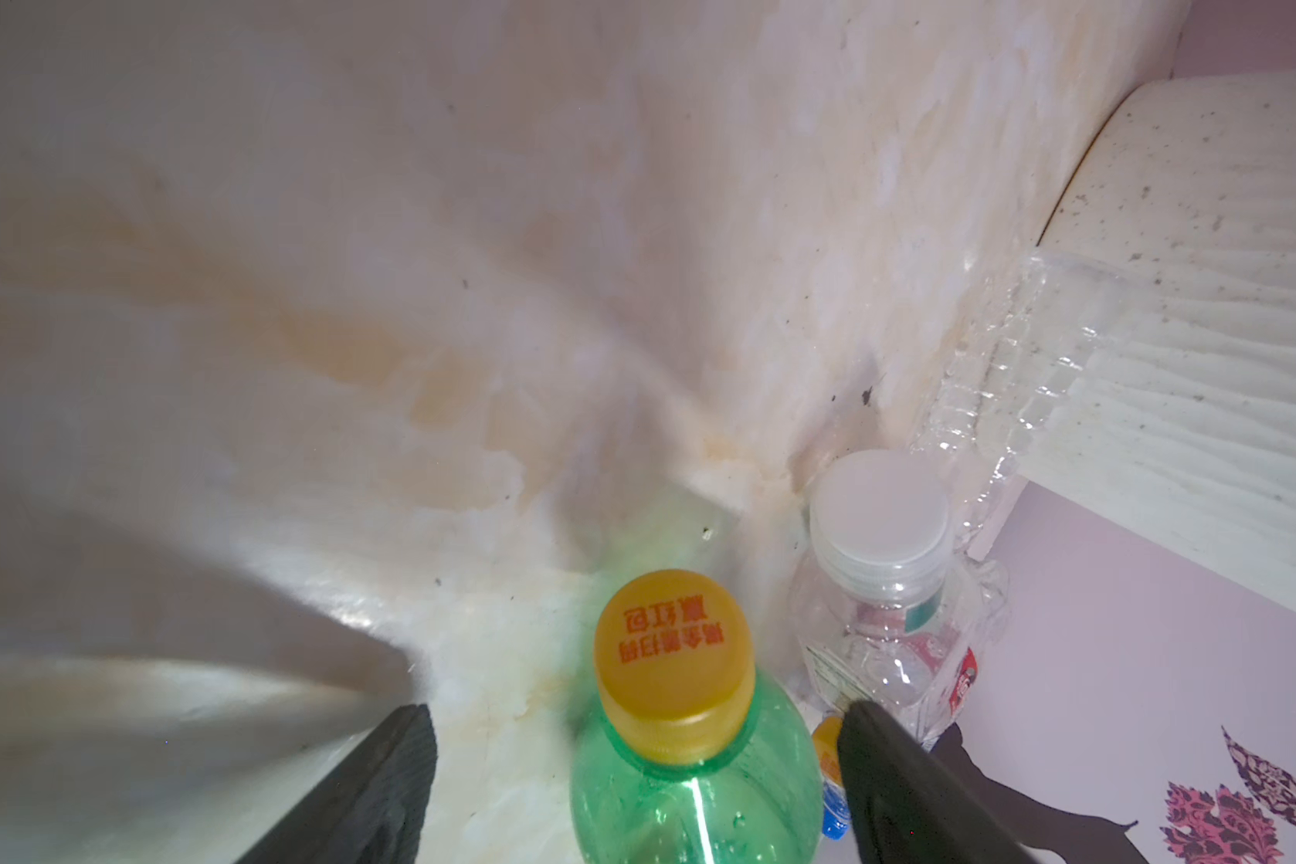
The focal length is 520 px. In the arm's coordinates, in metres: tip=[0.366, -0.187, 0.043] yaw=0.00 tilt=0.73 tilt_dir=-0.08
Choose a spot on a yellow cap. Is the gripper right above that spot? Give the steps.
Yellow cap: at (673, 645)
Going straight down, the gripper lands at: (529, 625)
Gap right in the image ≈ 0.009 m
Gap up in the image ≈ 0.018 m, ignoring height (the point only appears below the landing spot because of the viewpoint)
Image right, in the arm's axes = (cos(yaw), sin(yaw)) = (cos(0.00), sin(0.00)) = (1.000, 0.000)
Image up, in the arm's axes = (-sin(yaw), cos(yaw)) = (0.000, 1.000)
Move = gap right × image right + gap up × image up = 0.009 × (1.000, 0.000) + 0.018 × (0.000, 1.000) = (0.009, 0.018) m
Target = tip + move = (0.366, -0.187) + (0.009, 0.018) = (0.375, -0.169) m
Distance to move = √(0.009² + 0.018²) = 0.02012 m
Lined up (within 0.02 m)? 0.02012 ≥ 0.02, so no
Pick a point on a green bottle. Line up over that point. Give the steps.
Green bottle: at (694, 764)
Going straight down, the gripper lands at: (529, 625)
Gap right in the image ≈ 0.008 m
Gap up in the image ≈ -0.004 m
Image right, in the arm's axes = (cos(yaw), sin(yaw)) = (cos(0.00), sin(0.00)) = (1.000, 0.000)
Image up, in the arm's axes = (-sin(yaw), cos(yaw)) = (0.000, 1.000)
Move = gap right × image right + gap up × image up = 0.008 × (1.000, 0.000) + (-0.004) × (0.000, 1.000) = (0.008, -0.004) m
Target = tip + move = (0.366, -0.187) + (0.008, -0.004) = (0.374, -0.191) m
Distance to move = √(0.008² + (-0.004)²) = 0.009 m
Already lined up (within 0.02 m)? 0.009 < 0.02, so yes
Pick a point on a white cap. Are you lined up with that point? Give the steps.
White cap: at (880, 503)
Going straight down, the gripper lands at: (529, 625)
Gap right in the image ≈ 0.101 m
Gap up in the image ≈ 0.000 m
Image right, in the arm's axes = (cos(yaw), sin(yaw)) = (cos(0.00), sin(0.00)) = (1.000, 0.000)
Image up, in the arm's axes = (-sin(yaw), cos(yaw)) = (0.000, 1.000)
Move = gap right × image right + gap up × image up = 0.101 × (1.000, 0.000) + 0.000 × (0.000, 1.000) = (0.101, 0.000) m
Target = tip + move = (0.366, -0.187) + (0.101, 0.000) = (0.467, -0.187) m
Distance to move = √(0.101² + 0.000²) = 0.101 m
Lined up (within 0.02 m)? 0.101 ≥ 0.02, so no
